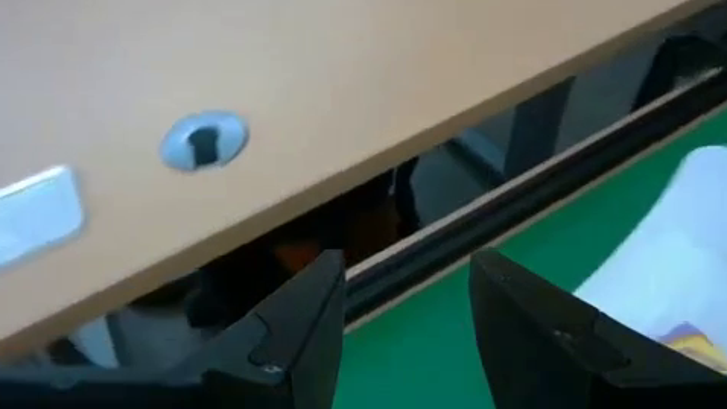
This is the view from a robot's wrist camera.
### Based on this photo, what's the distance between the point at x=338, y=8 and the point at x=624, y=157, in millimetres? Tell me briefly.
The distance separating the point at x=338, y=8 and the point at x=624, y=157 is roughly 343 millimetres.

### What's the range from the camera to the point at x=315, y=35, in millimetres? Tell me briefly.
Along the camera's viewing axis, the point at x=315, y=35 is 523 millimetres out.

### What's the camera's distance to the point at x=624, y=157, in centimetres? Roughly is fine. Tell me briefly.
In camera coordinates, the point at x=624, y=157 has a depth of 41 centimetres.

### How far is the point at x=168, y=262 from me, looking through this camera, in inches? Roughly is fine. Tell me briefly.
The distance between the lens and the point at x=168, y=262 is 14 inches.

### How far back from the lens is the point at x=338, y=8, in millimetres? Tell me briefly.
The point at x=338, y=8 lies at roughly 560 millimetres from the camera.

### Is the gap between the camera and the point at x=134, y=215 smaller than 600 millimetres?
yep

